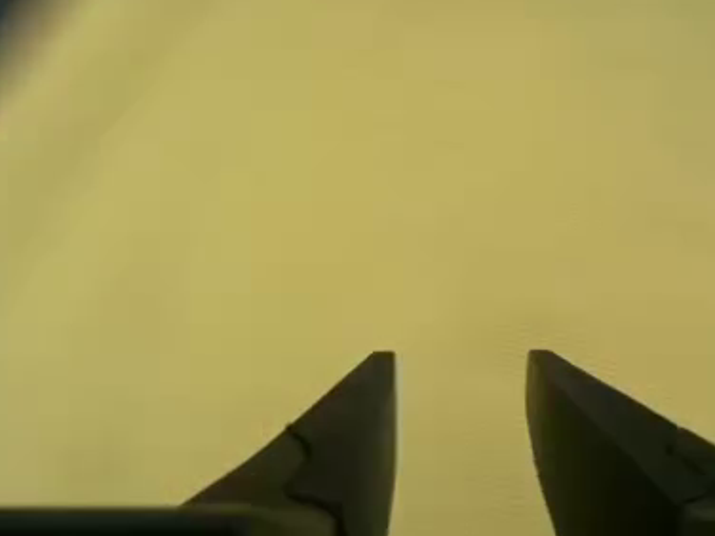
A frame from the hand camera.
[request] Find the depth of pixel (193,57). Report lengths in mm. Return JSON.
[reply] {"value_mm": 249}
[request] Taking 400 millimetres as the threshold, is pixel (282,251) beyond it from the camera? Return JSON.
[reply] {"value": false}
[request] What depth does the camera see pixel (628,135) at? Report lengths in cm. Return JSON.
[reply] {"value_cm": 21.3}
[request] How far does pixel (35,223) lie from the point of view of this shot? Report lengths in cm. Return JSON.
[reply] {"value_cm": 21.6}
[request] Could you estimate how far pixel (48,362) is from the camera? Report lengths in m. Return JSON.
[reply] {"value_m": 0.189}
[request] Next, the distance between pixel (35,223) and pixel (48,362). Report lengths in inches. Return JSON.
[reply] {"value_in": 2.1}
